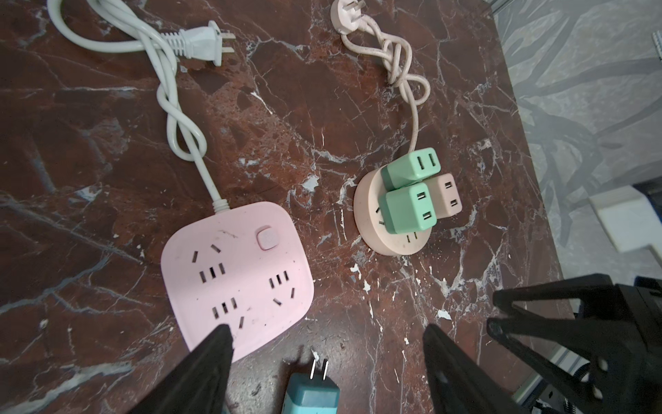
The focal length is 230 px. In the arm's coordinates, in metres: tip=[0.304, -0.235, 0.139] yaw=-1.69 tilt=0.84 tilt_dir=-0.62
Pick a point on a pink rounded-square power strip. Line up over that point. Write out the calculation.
Pink rounded-square power strip: at (235, 283)
Going straight down, the gripper lands at: (266, 306)
Offset right in the image ≈ -0.023 m
Offset up in the image ≈ 0.016 m
Image right, in the arm's axes = (cos(yaw), sin(yaw)) = (cos(-1.69), sin(-1.69)) = (-0.119, -0.993)
Image up, in the arm's axes = (-sin(yaw), cos(yaw)) = (0.993, -0.119)
Move = offset right × image right + offset up × image up = -0.023 × (-0.119, -0.993) + 0.016 × (0.993, -0.119) = (0.019, 0.021) m
New position = tip + move = (0.304, -0.235) + (0.019, 0.021) = (0.323, -0.214) m
Distance to move = √(0.019² + 0.021²) = 0.028 m
Already lined up (within 0.02 m)? 0.028 ≥ 0.02, so no
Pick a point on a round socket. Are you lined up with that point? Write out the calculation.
Round socket: at (389, 245)
Going straight down, the gripper lands at: (266, 306)
Offset right in the image ≈ 0.128 m
Offset up in the image ≈ 0.049 m
Image right, in the arm's axes = (cos(yaw), sin(yaw)) = (cos(-1.69), sin(-1.69)) = (-0.119, -0.993)
Image up, in the arm's axes = (-sin(yaw), cos(yaw)) = (0.993, -0.119)
Move = offset right × image right + offset up × image up = 0.128 × (-0.119, -0.993) + 0.049 × (0.993, -0.119) = (0.033, -0.133) m
New position = tip + move = (0.304, -0.235) + (0.033, -0.133) = (0.337, -0.368) m
Distance to move = √(0.033² + (-0.133)²) = 0.137 m
Lined up (within 0.02 m)? 0.137 ≥ 0.02, so no
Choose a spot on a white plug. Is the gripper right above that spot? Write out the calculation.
White plug: at (348, 16)
Going straight down, the gripper lands at: (266, 306)
Offset right in the image ≈ 0.079 m
Offset up in the image ≈ 0.301 m
Image right, in the arm's axes = (cos(yaw), sin(yaw)) = (cos(-1.69), sin(-1.69)) = (-0.119, -0.993)
Image up, in the arm's axes = (-sin(yaw), cos(yaw)) = (0.993, -0.119)
Move = offset right × image right + offset up × image up = 0.079 × (-0.119, -0.993) + 0.301 × (0.993, -0.119) = (0.289, -0.114) m
New position = tip + move = (0.304, -0.235) + (0.289, -0.114) = (0.593, -0.349) m
Distance to move = √(0.289² + (-0.114)²) = 0.311 m
Lined up (within 0.02 m)? 0.311 ≥ 0.02, so no
